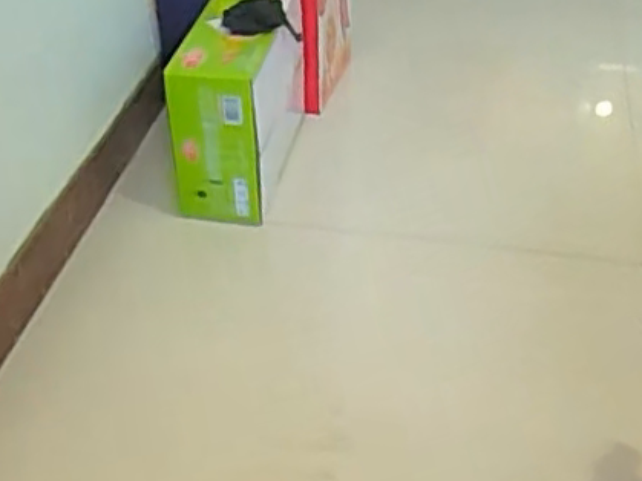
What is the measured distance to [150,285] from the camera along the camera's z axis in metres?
1.239

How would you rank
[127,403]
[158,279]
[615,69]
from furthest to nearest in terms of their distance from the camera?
1. [615,69]
2. [158,279]
3. [127,403]

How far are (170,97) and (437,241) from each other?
40.3 centimetres

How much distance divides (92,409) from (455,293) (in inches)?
18.67

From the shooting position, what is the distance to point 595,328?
1.145 m

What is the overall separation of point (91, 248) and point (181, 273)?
12.8 cm

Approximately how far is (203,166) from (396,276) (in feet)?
0.982

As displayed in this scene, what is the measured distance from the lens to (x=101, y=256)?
1251 mm

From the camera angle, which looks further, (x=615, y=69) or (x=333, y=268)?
(x=615, y=69)

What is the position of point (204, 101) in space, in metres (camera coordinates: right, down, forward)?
(-0.150, -0.178, 1.172)

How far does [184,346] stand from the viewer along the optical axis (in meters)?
1.195

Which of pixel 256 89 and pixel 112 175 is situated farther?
pixel 112 175

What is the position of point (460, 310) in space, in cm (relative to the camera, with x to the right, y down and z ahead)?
(17.0, 8.5, 116.6)

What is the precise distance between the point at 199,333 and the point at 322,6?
1.745ft

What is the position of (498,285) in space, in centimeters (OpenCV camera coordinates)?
(22.5, 5.7, 120.8)

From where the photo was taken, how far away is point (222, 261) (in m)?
1.263

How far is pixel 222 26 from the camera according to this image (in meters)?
1.250

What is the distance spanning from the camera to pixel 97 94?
1.226m

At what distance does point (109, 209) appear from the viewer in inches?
51.70

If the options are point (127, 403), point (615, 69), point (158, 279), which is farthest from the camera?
point (615, 69)

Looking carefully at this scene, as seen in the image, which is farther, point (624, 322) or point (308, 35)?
point (308, 35)

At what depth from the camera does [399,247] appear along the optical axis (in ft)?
4.026

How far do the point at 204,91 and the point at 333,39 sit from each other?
35.8cm
